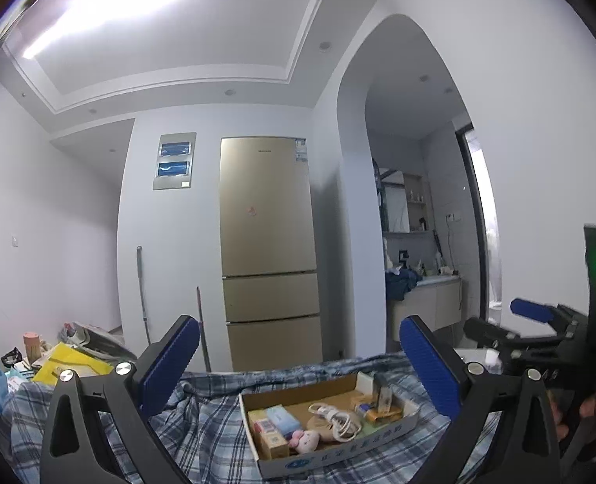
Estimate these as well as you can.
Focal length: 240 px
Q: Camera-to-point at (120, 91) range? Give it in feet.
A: 4.3 ft
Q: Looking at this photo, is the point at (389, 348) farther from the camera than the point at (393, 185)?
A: no
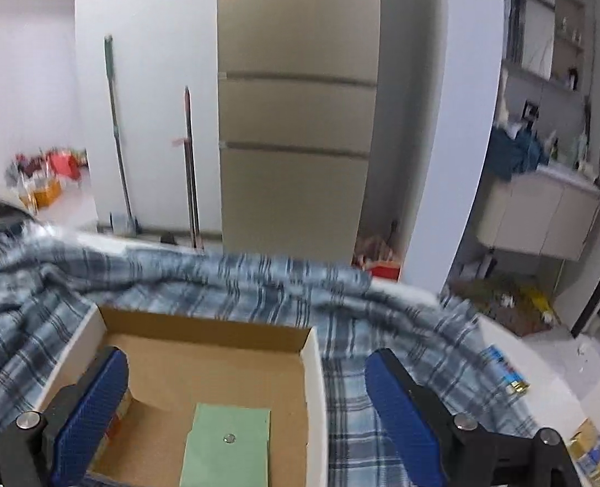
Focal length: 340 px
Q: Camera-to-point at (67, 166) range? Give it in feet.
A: 7.9 ft
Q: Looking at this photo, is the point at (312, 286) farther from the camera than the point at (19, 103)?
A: no
